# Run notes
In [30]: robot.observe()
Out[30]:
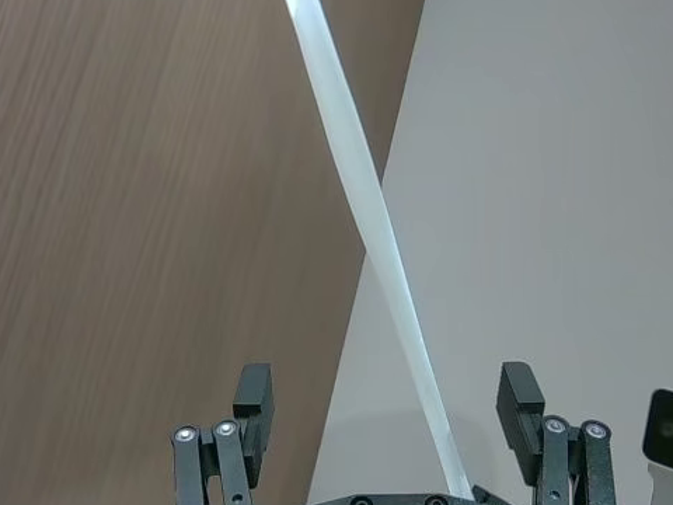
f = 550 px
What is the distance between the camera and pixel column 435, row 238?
Roughly 79.5 cm from the viewpoint.
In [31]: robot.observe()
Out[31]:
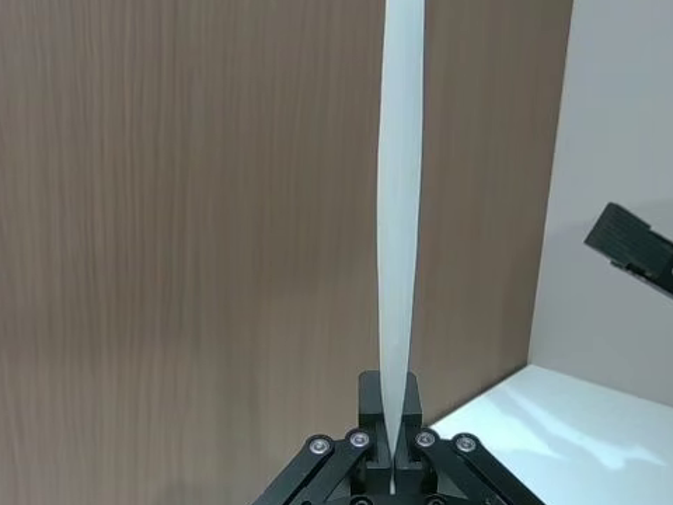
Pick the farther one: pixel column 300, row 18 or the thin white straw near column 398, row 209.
Farther: pixel column 300, row 18
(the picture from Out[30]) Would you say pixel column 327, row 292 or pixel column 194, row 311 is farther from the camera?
It's pixel column 327, row 292.
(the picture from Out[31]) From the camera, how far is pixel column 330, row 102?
39.7 cm, roughly.
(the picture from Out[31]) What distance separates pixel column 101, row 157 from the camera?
Close to 28.5 cm.
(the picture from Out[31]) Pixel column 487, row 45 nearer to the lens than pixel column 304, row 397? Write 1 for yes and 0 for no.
0
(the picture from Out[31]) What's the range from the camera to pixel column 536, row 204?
I'd estimate 70.2 cm.
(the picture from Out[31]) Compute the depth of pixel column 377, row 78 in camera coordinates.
43.1 cm.
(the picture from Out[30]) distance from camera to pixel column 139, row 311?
Its depth is about 41.8 cm.
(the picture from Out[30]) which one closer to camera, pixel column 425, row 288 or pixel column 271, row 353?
It looks like pixel column 271, row 353 is nearer.
